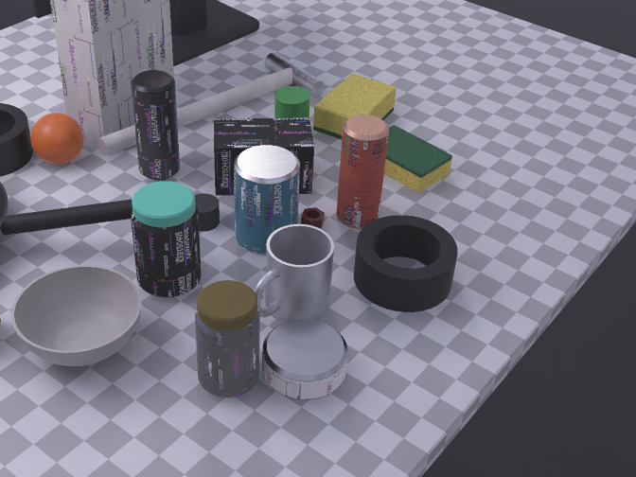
Q: Please give distance of the cap near [207, 211] from the bowl near [77, 314]. Use a full sentence.
A: The 3D distance between the cap near [207, 211] and the bowl near [77, 314] comes to 0.203 m.
Q: Please give distance of the spot at [63, 153] from the spot at [398, 186]. Use a full sentence.
A: The 3D distance between the spot at [63, 153] and the spot at [398, 186] comes to 0.431 m.
Q: Please give distance of the spot at [311, 95] from the spot at [240, 26]. Use a full sentence.
A: The 3D distance between the spot at [311, 95] and the spot at [240, 26] comes to 0.239 m.
Q: Please give distance of the spot at [150, 84] from the spot at [317, 280]. Use a full sentence.
A: The 3D distance between the spot at [150, 84] and the spot at [317, 280] comes to 0.339 m.
Q: Estimate depth: the bowl near [77, 314]. Use a full sentence.
A: The bowl near [77, 314] lies at roughly 0.961 m from the camera.
Q: Pick the nearer of the spot at [63, 153] and the spot at [311, 95]. Use a full sentence.
A: When the spot at [63, 153] and the spot at [311, 95] are compared by distance to the camera, the closer is the spot at [63, 153].
